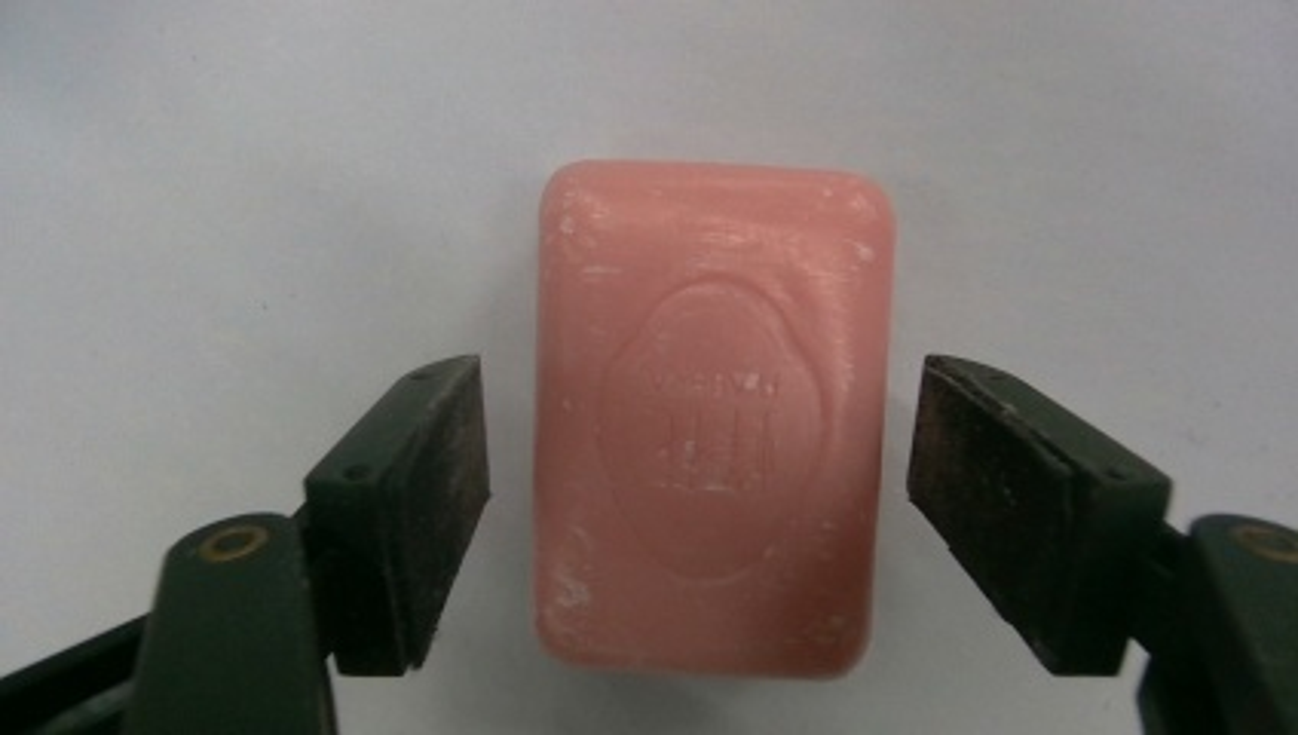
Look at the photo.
Okay, and how long is the pink soap bar? Tell me briefly. A ruler laid along the pink soap bar would read about 7.2cm.
With the gripper opened to 2cm, will the pink soap bar fit between the fingers? (yes/no) no
